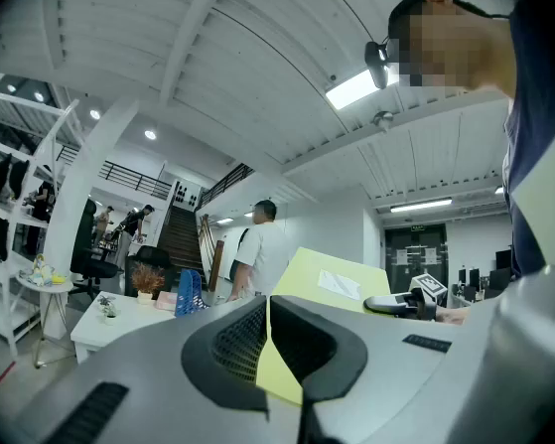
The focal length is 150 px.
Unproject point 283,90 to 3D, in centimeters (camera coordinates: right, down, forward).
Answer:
(8.6, -135.4, 126.5)

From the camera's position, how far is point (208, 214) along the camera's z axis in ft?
17.617

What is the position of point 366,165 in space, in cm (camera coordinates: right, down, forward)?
(145.1, -90.9, 217.7)

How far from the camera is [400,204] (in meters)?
2.704

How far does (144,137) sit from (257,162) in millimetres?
6315

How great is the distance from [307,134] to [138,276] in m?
2.269

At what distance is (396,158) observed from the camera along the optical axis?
6.120ft

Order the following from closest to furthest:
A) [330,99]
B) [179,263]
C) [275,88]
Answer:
[330,99], [275,88], [179,263]

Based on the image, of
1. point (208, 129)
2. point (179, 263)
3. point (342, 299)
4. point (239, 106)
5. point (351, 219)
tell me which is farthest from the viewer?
point (179, 263)

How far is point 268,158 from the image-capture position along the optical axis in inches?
90.72

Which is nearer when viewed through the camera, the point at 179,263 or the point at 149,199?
the point at 179,263

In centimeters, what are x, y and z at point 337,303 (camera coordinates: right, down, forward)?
(11.5, 15.3, 25.6)

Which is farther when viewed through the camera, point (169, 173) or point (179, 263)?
point (169, 173)

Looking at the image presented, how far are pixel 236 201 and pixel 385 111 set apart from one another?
3.938m

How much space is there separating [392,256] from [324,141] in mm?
4118

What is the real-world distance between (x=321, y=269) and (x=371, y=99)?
1829mm

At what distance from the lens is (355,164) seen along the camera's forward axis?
7.258 feet

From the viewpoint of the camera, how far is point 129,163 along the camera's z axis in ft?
14.788

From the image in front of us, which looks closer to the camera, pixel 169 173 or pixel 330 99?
pixel 330 99

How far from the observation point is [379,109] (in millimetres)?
1247

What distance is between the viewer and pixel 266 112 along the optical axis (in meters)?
1.555

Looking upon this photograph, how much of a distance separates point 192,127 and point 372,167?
273.0cm

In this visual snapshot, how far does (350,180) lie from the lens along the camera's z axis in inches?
104.24
